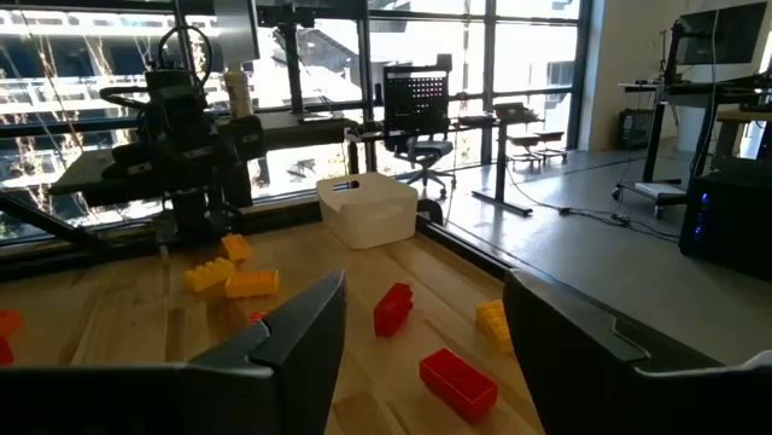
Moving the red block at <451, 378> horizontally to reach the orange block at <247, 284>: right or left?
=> left
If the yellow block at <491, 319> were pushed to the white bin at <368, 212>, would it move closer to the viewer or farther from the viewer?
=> farther
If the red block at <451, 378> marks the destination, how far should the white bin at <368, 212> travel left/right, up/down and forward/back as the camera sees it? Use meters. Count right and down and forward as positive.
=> [0.090, 0.148, -0.298]
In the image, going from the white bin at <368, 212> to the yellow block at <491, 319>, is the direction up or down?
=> down
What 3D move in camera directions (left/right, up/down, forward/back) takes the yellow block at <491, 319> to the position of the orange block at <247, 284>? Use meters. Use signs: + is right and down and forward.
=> [-0.296, -0.021, 0.095]
